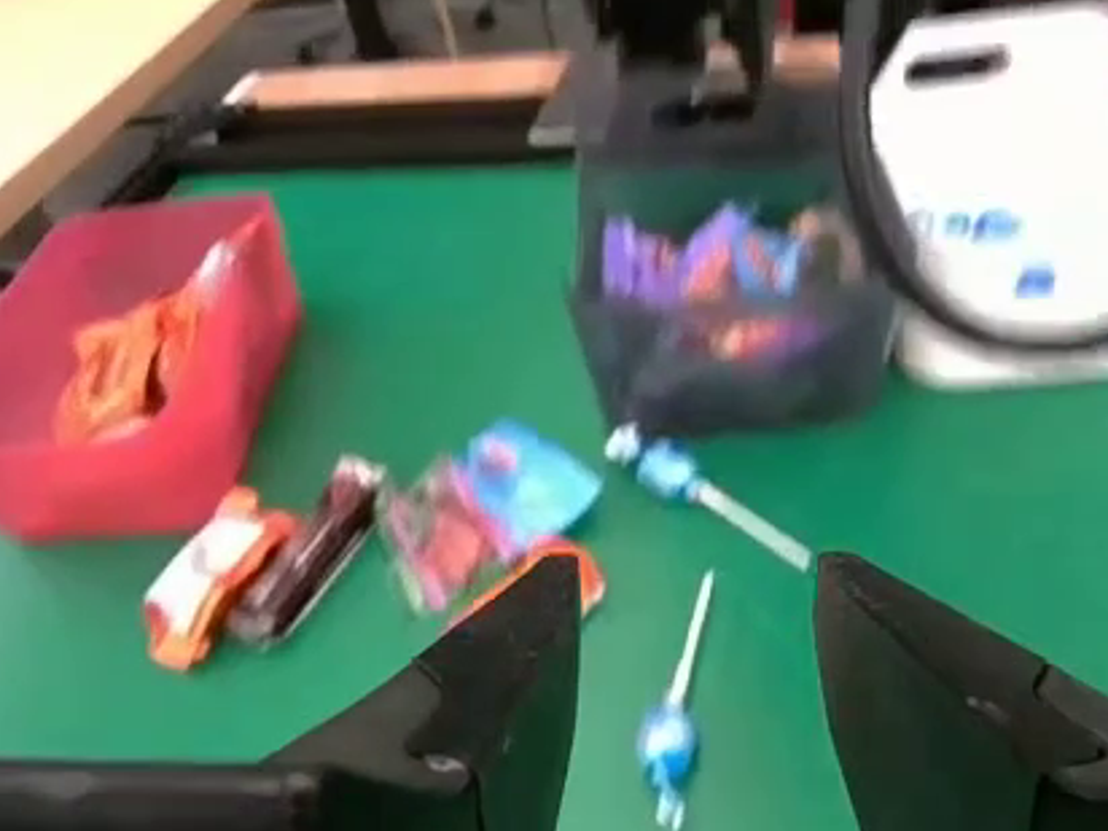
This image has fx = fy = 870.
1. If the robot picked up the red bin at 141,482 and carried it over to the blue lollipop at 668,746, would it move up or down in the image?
down
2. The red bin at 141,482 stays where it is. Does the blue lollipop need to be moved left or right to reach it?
left
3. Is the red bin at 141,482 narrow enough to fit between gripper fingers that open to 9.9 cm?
No.
